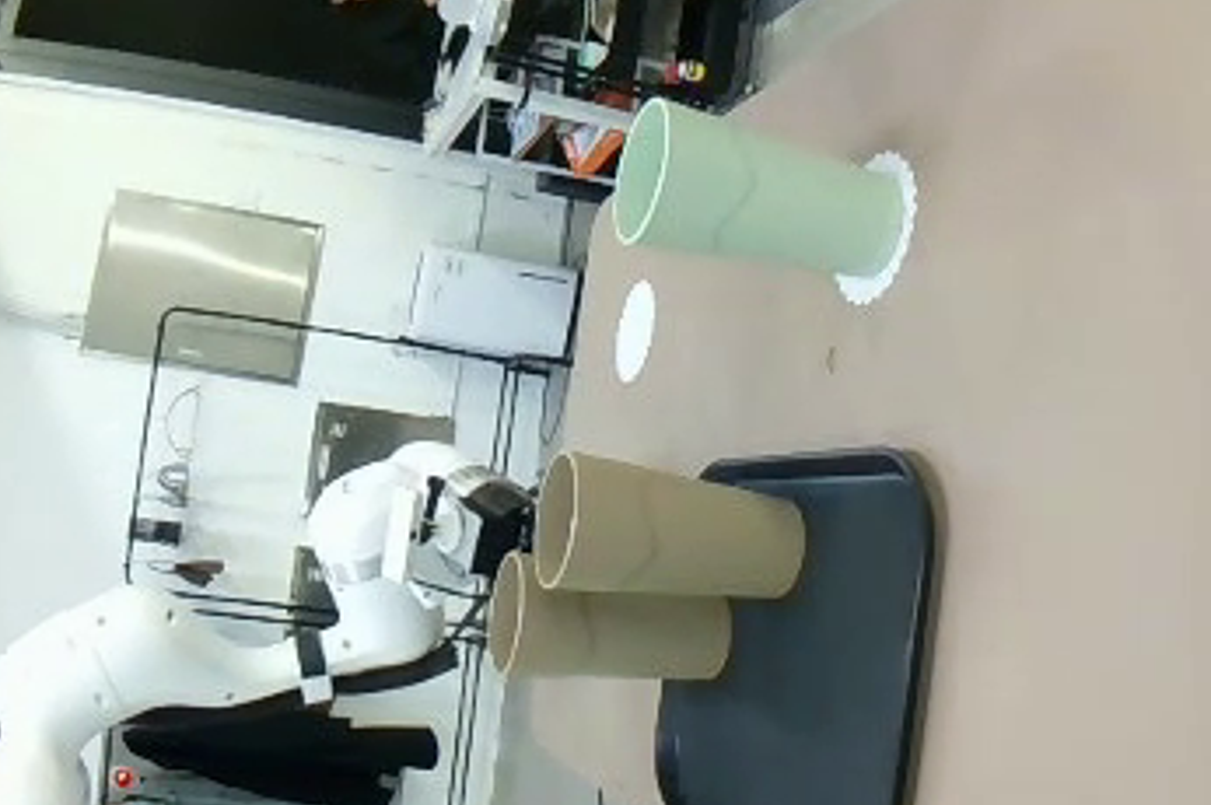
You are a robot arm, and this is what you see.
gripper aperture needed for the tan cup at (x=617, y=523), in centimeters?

approximately 7.3 cm

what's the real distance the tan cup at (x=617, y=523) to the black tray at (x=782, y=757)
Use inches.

approximately 7.4 in

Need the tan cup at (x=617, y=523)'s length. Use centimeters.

approximately 17.0 cm

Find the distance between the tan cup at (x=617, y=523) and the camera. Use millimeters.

approximately 740 mm

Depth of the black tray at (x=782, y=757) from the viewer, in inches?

approximately 30.9 in

